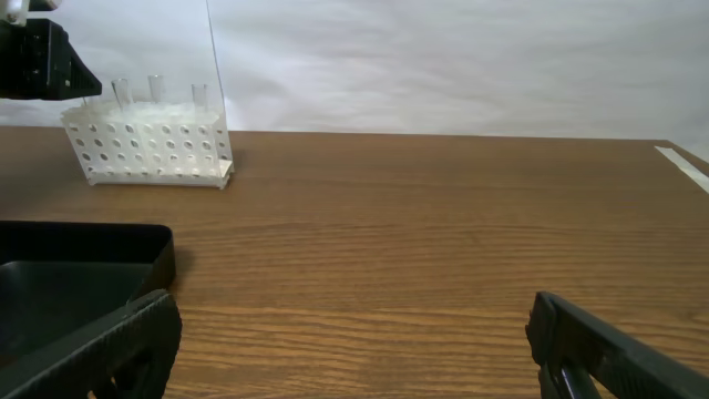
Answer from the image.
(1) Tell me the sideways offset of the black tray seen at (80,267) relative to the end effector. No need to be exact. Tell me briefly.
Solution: About 27cm left.
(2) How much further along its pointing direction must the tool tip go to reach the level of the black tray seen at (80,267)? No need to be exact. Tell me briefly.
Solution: 16cm more.
